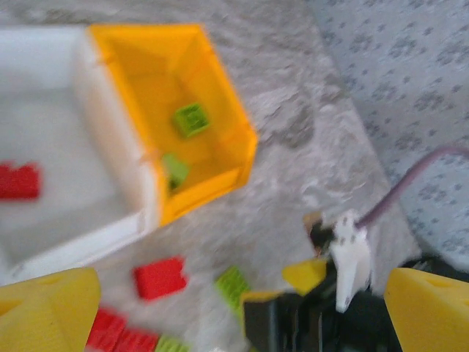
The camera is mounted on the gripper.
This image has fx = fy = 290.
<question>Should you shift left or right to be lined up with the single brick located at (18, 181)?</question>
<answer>Pretty sure it's left.</answer>
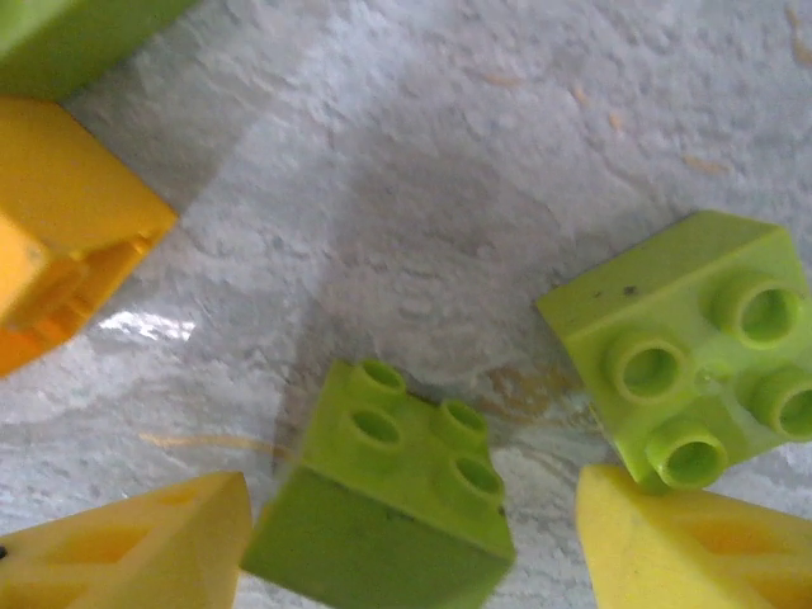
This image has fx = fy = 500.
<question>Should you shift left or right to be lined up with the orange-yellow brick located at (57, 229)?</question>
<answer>Pretty sure it's left.</answer>
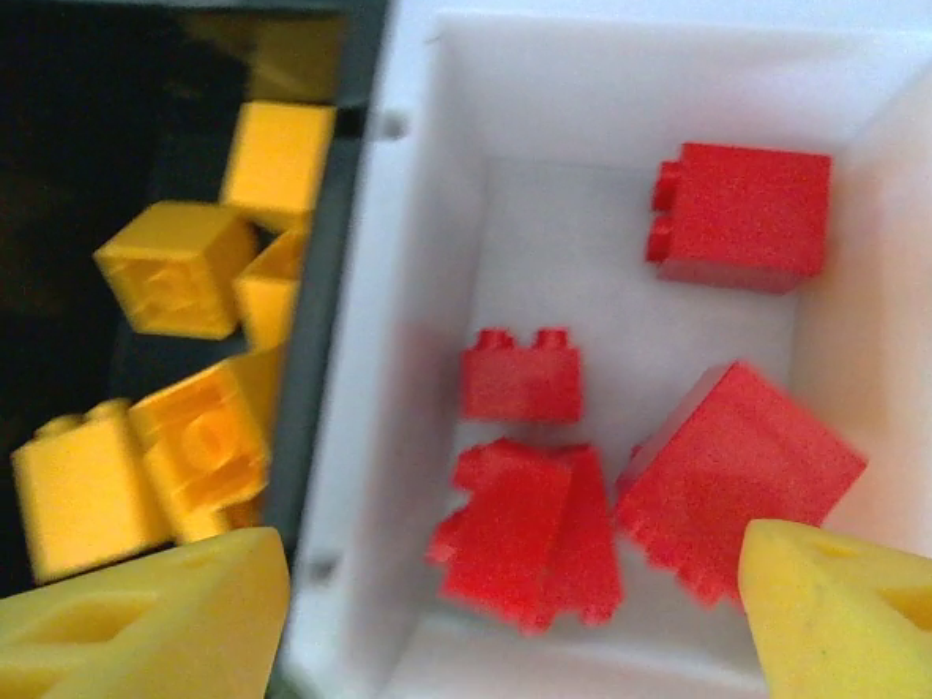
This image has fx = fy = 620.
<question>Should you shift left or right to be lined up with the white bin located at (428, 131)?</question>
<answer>Pretty sure it's left.</answer>
